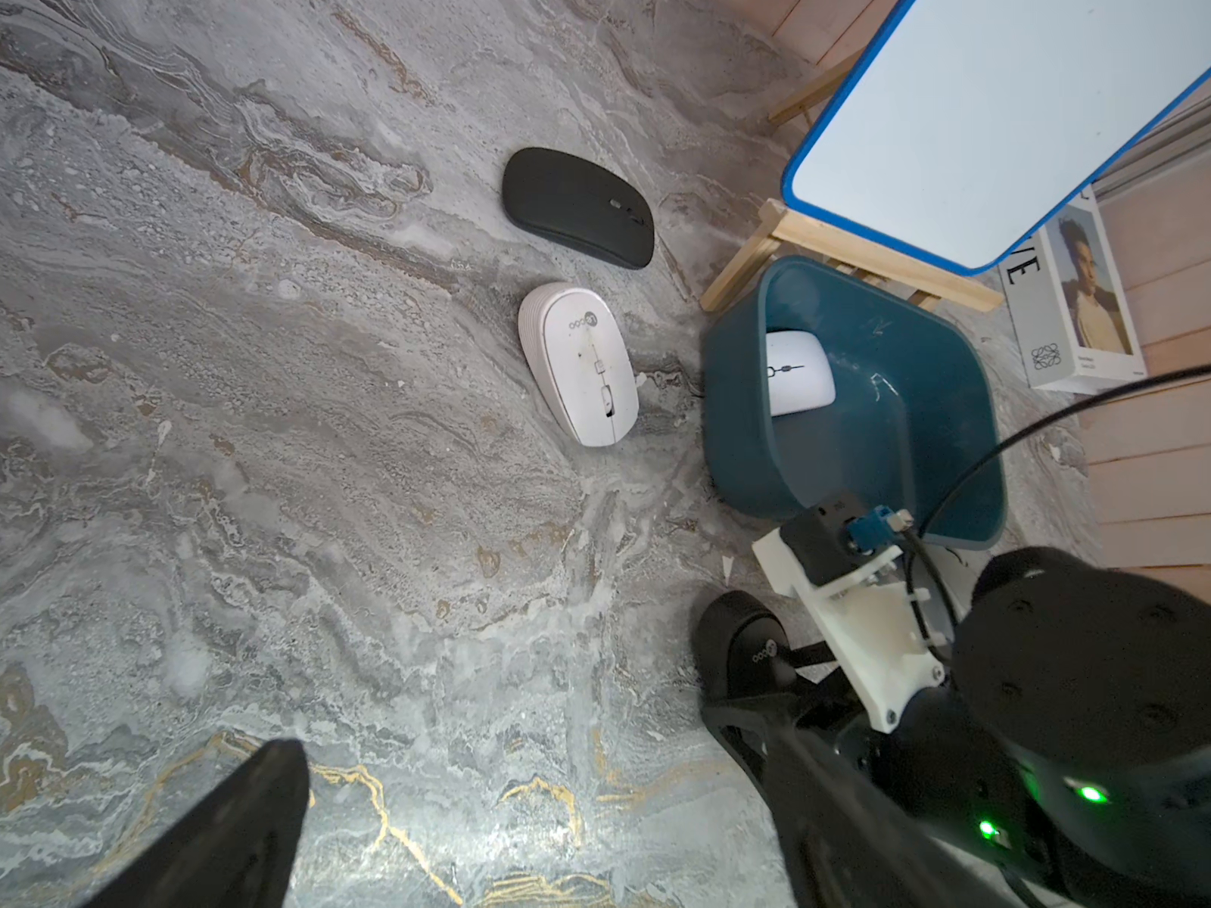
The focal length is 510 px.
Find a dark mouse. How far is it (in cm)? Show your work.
Position in the image: (568, 200)
Opposite edges: (504, 175), (653, 232)
Apparent size = sqrt((653 - 504)**2 + (232 - 175)**2) = 160 px
Real size ~ 10.4 cm
Distance = focal length * real size / apparent size = 510 * 10.4 / 160 = 33.1 cm
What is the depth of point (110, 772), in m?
0.20
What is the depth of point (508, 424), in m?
0.29
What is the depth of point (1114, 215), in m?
0.61
